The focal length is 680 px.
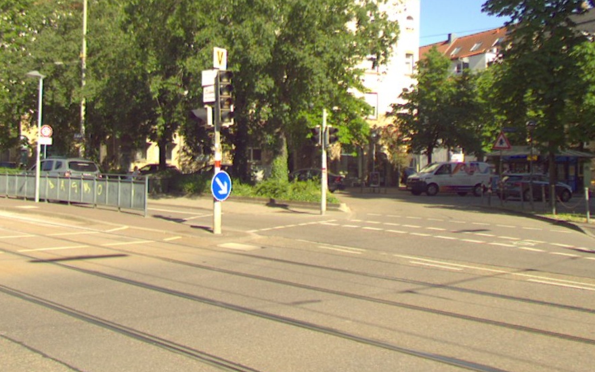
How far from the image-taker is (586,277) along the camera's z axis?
10.5m

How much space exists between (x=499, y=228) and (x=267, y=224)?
21.6ft

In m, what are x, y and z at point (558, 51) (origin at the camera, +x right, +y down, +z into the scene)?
(10.20, -5.23, 28.09)

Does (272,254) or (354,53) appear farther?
(354,53)

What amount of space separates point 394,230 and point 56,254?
32.4ft

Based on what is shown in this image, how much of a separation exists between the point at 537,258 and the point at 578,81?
610 inches

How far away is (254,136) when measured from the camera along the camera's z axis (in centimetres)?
3217

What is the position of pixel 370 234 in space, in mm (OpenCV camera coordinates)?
(1705, 1115, 16791)

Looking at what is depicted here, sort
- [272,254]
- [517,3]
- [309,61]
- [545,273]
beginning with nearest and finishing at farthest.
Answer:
1. [545,273]
2. [272,254]
3. [309,61]
4. [517,3]

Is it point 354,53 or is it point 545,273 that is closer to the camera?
point 545,273

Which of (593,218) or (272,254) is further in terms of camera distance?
(593,218)

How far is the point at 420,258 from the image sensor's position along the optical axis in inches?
473

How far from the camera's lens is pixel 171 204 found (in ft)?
90.3

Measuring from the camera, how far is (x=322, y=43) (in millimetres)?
23728

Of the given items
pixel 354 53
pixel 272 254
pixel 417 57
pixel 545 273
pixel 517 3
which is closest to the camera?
pixel 545 273

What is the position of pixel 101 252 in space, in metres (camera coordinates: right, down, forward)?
(-3.44, 1.15, 11.55)

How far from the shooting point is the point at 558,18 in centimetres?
2832

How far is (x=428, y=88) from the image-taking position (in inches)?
1882

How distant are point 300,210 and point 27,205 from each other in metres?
9.49

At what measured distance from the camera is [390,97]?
182 ft

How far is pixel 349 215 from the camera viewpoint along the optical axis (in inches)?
923

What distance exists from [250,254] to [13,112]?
3261 centimetres

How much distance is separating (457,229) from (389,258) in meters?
7.85
